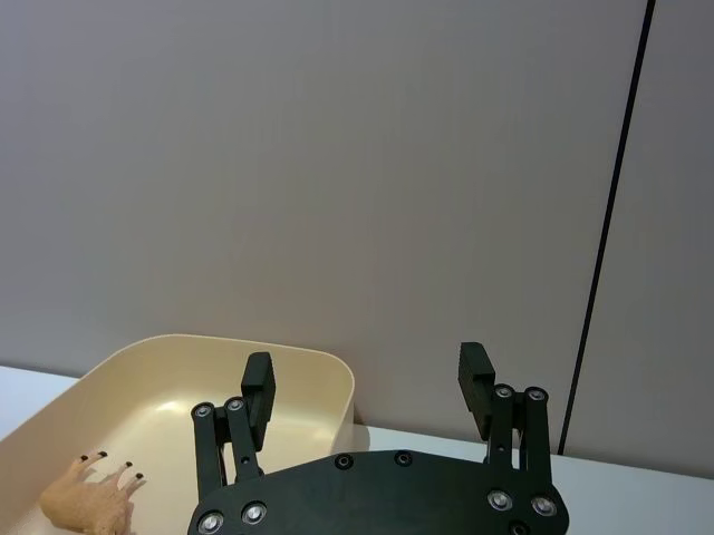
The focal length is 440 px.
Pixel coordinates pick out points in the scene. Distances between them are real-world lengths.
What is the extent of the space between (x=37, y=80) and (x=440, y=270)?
353 mm

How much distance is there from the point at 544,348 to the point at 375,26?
26.5 centimetres

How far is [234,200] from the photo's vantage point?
1.170ft

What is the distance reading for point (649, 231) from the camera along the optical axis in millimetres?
283

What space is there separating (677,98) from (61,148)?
455mm

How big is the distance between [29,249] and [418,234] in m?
0.40

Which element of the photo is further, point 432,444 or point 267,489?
point 432,444

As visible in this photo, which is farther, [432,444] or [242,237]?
[432,444]

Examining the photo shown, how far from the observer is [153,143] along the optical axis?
349 millimetres

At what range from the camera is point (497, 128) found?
28.0 cm

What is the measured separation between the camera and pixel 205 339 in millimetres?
437

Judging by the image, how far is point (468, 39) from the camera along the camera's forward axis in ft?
0.87

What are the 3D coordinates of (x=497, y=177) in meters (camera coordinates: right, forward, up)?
(0.095, 0.292, 0.060)

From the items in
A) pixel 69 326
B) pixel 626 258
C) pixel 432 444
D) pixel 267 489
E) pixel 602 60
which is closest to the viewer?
pixel 267 489

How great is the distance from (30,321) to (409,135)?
0.48 m

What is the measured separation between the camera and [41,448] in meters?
0.36

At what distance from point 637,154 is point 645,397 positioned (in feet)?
0.64

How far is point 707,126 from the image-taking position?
0.25 metres

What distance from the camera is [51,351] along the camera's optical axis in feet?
1.69

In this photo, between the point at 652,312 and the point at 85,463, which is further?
the point at 85,463

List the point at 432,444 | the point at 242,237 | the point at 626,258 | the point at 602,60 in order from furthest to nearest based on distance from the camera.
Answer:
the point at 432,444
the point at 242,237
the point at 626,258
the point at 602,60

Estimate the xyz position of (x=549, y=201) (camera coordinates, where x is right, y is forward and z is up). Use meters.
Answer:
(0.130, 0.290, 0.044)

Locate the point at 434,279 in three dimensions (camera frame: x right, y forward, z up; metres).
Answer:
(0.063, 0.343, -0.009)
